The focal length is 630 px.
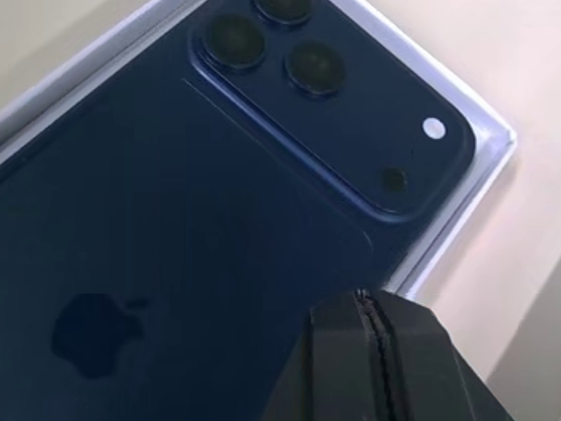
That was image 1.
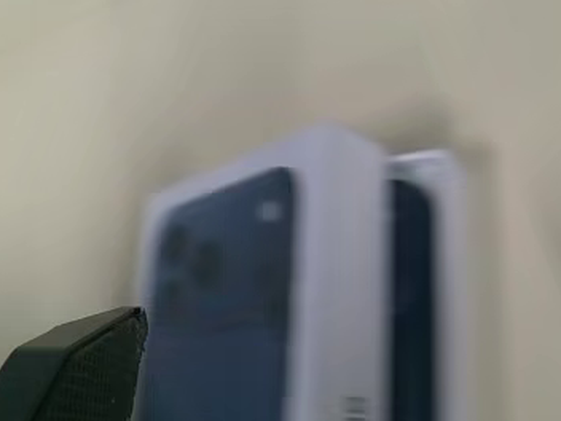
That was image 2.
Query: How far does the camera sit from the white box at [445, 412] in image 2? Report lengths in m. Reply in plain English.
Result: It's roughly 0.15 m from the lens.
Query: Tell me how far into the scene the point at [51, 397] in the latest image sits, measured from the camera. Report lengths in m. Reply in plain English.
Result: Estimated at 0.07 m.
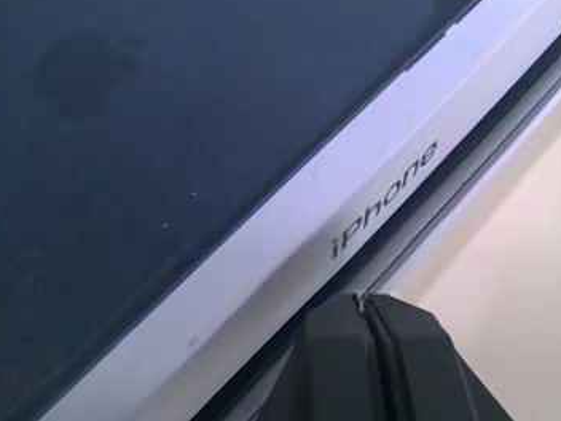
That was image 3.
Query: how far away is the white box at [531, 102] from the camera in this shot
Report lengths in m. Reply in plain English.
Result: The depth is 0.15 m.
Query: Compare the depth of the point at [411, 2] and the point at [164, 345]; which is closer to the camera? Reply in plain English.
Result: the point at [164, 345]
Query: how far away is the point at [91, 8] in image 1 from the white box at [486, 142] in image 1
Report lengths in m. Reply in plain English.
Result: Looks like 0.11 m.
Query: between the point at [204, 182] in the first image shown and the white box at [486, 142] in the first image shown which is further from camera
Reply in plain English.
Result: The white box at [486, 142] in the first image shown, by depth.
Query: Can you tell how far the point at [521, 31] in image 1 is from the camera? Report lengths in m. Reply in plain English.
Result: It's roughly 0.20 m from the lens.
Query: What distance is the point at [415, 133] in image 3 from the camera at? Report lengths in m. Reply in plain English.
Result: 0.10 m from the camera.
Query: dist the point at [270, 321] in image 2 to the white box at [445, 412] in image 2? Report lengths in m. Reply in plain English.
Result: 0.05 m
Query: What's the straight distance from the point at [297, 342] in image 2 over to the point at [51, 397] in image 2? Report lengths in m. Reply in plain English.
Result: That's roughly 0.09 m.
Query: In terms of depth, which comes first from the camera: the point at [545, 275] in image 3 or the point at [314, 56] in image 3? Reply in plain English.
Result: The point at [314, 56] in image 3 is nearer.
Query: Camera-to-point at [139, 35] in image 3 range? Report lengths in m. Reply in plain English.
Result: The camera is 0.10 m from the point at [139, 35] in image 3.
